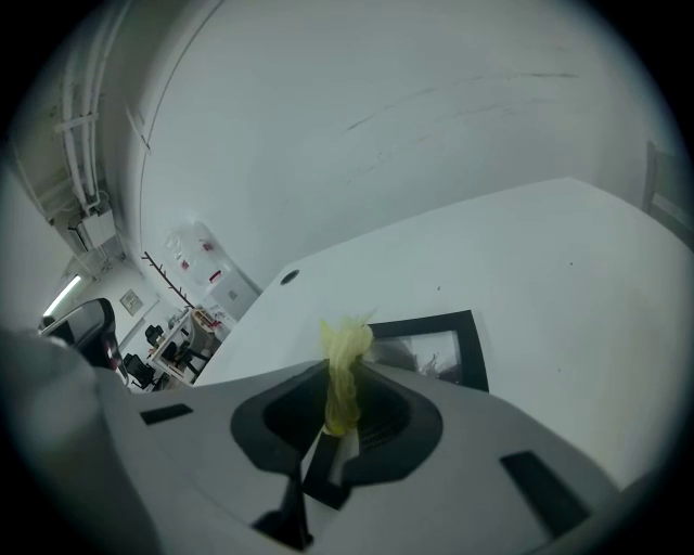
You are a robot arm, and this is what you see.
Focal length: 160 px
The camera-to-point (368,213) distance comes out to 639 mm.
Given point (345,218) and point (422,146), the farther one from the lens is point (345,218).
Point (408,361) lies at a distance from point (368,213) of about 613 mm.
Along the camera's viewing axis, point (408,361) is 123 mm out.
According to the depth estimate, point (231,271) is 1119 mm from the camera.
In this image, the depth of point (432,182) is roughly 497 mm.
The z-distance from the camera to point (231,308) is 1052 mm.
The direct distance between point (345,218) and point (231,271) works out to 1012 mm.
